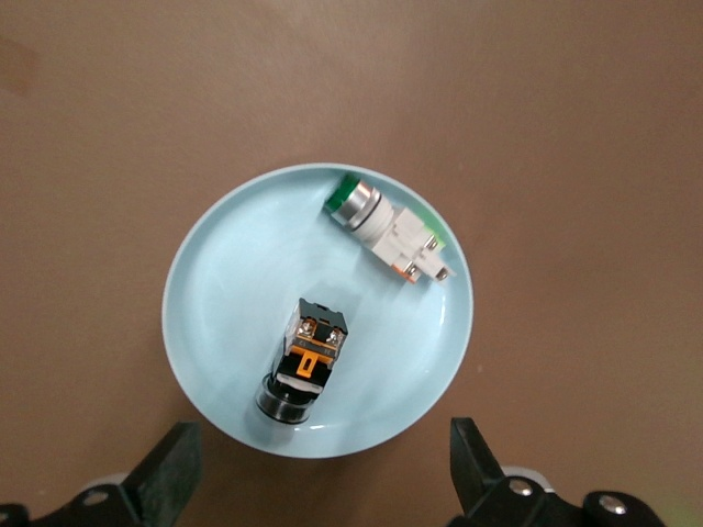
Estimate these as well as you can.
how far is the blue plate at pixel 265,249 in front of gripper along the direction its pointing
Give it in cm. Roughly is fine.

The approach depth from the fingertips to the blue plate at pixel 265,249 is about 10 cm.

Horizontally speaking, is the blue plate at pixel 265,249 right of the tool tip?

no

